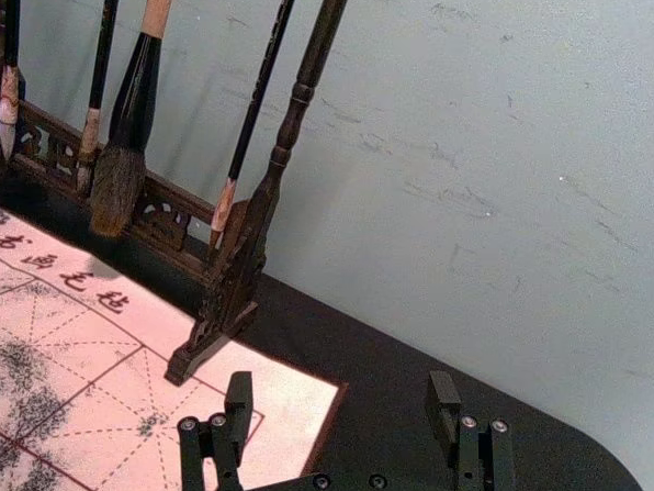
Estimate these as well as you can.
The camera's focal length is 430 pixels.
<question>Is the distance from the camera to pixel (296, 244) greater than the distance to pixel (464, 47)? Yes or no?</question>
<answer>Yes</answer>
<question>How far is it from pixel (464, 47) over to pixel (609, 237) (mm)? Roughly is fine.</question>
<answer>Pixel (464, 47) and pixel (609, 237) sit about 195 mm from each other.</answer>
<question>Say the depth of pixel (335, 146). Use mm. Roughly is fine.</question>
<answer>Pixel (335, 146) appears at a camera distance of 397 mm.</answer>
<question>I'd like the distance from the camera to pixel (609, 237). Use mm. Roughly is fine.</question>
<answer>Along the camera's viewing axis, pixel (609, 237) is 355 mm out.</answer>
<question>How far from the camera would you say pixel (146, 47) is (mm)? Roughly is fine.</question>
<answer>The camera sees pixel (146, 47) at a depth of 260 mm.</answer>
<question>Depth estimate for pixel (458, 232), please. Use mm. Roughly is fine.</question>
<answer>Pixel (458, 232) is at a depth of 388 mm.</answer>
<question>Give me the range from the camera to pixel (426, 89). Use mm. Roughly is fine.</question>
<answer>From the look of it, pixel (426, 89) is 361 mm from the camera.</answer>
